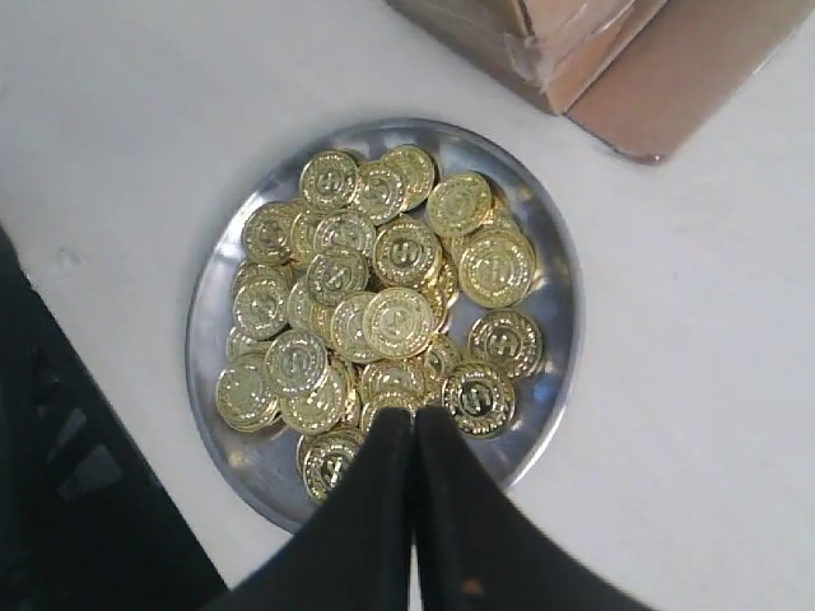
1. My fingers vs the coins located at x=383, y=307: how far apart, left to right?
left by 0.4 inches
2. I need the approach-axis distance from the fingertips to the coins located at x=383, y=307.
6.9 inches
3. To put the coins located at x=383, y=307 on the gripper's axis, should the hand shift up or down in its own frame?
down
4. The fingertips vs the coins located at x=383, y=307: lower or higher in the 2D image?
lower
